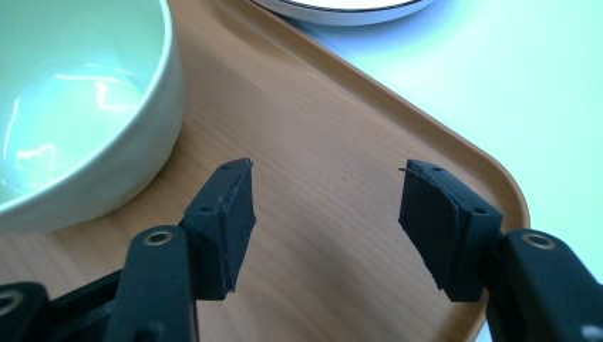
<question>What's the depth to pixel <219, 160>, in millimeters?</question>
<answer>155 mm.</answer>
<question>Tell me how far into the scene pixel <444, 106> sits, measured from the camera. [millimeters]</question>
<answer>173 mm.</answer>
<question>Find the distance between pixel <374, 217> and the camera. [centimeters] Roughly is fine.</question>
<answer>14 cm.</answer>
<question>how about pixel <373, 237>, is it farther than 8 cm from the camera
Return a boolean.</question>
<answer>True</answer>
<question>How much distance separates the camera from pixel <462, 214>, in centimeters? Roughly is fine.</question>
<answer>7 cm.</answer>
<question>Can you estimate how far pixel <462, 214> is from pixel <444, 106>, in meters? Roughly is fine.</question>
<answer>0.12 m.</answer>
